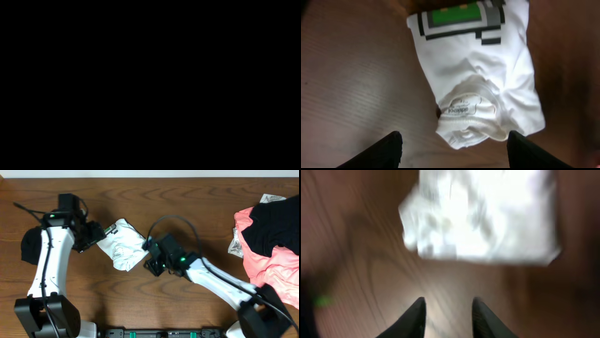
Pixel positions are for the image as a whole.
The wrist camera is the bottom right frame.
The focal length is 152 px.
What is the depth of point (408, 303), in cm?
21.4
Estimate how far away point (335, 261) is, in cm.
26.9
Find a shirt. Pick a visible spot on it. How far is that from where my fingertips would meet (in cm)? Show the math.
Where the fingertips would meet: pixel (448, 308), depth: about 9.5 cm
Shirt: pixel (483, 221), depth: about 20.4 cm
Forward = object depth - fingertip depth = 20.4 - 9.5 = 10.9 cm
Right of the fingertips: about 4.6 cm
Down from the fingertips: about -7.8 cm
Distance = sqrt(forward^2 + right^2 + down^2) = sqrt(10.9^2 + 4.6^2 + (-7.8)^2) = 14.2 cm
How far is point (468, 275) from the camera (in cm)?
19.7
